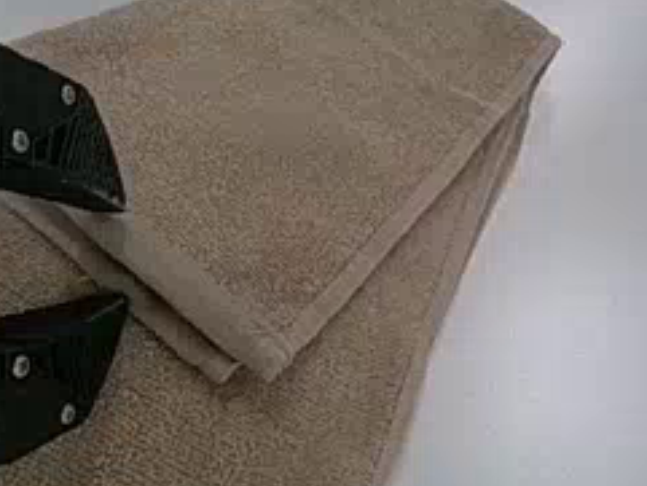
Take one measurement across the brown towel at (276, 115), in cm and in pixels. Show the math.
Actual size ≈ 16.5 cm
Endpoints: (151, 0), (403, 231)
Size in pixels = √((403 − 151)² + (231 − 0)²) = 342 px
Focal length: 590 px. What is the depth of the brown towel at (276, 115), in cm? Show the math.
Distance = focal length × actual size ÷ size in pixels = 590 × 16.5 ÷ 342 = 28.5 cm
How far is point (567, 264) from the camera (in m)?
0.30
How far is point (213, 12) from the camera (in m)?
0.29
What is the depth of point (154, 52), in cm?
26.5
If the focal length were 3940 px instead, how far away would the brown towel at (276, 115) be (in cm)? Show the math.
Distance = focal length × actual size ÷ size in pixels = 3940 × 16.5 ÷ 342 = 190.1 cm
